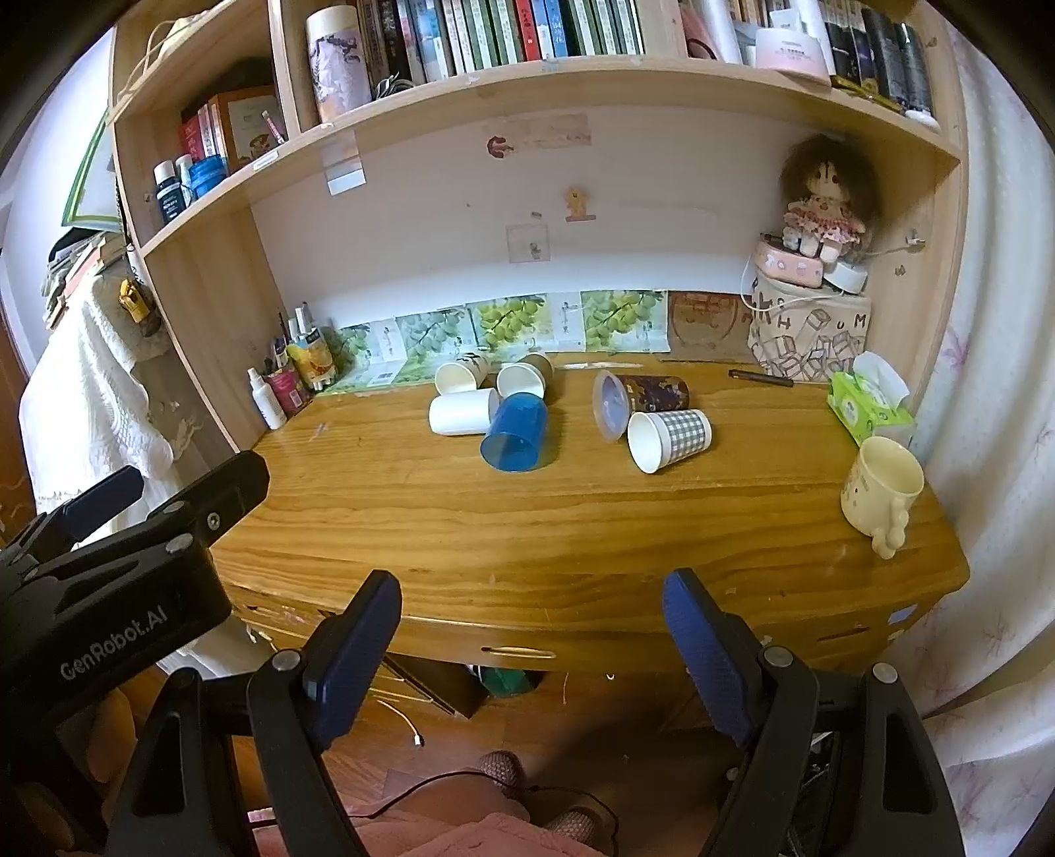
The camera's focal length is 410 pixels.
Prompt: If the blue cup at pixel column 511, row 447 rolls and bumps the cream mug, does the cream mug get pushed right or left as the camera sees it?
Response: Right.

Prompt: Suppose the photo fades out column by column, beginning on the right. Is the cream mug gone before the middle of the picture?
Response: Yes.

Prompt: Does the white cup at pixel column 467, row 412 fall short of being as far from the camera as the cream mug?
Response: No.

